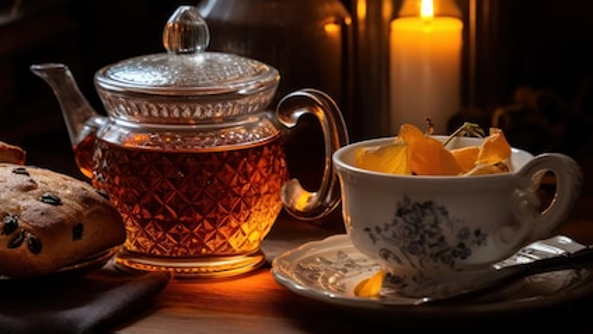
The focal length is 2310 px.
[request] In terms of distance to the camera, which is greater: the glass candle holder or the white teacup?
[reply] The glass candle holder
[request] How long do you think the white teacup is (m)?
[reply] 0.11 metres
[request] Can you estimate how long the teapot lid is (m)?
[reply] 0.10 metres
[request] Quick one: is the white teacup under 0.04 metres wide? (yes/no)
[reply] No
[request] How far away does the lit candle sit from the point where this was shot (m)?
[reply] 1.49 metres
